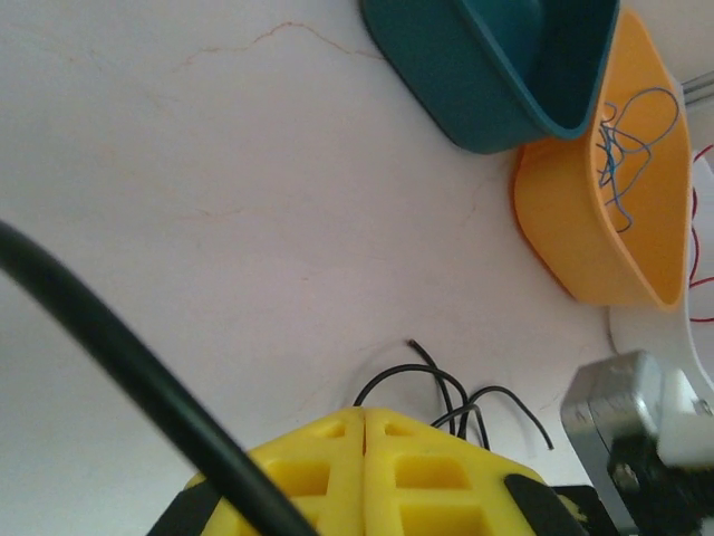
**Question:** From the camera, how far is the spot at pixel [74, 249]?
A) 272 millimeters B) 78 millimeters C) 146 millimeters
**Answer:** C

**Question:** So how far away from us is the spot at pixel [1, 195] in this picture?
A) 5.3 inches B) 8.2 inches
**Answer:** A

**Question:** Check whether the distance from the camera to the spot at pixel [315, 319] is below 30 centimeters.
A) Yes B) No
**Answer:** A

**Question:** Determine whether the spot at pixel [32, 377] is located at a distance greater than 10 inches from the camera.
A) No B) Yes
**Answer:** A

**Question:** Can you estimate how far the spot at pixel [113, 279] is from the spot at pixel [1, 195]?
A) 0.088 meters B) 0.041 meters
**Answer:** B

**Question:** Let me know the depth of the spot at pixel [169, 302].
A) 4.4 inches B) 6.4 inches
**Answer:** B

